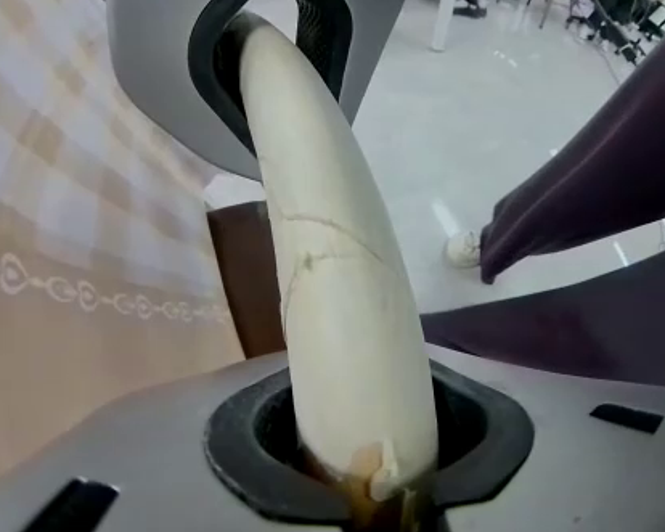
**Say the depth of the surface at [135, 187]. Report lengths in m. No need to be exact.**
About 0.19 m.

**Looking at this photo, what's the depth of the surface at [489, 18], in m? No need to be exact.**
Looks like 0.95 m.

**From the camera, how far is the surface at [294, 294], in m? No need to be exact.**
I'd estimate 0.06 m.

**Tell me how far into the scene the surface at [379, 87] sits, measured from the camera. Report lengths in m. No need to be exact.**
The surface at [379, 87] sits about 0.90 m away.

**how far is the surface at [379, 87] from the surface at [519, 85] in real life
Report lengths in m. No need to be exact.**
Somewhere around 0.79 m.

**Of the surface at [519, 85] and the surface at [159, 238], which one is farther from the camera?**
It's the surface at [519, 85].

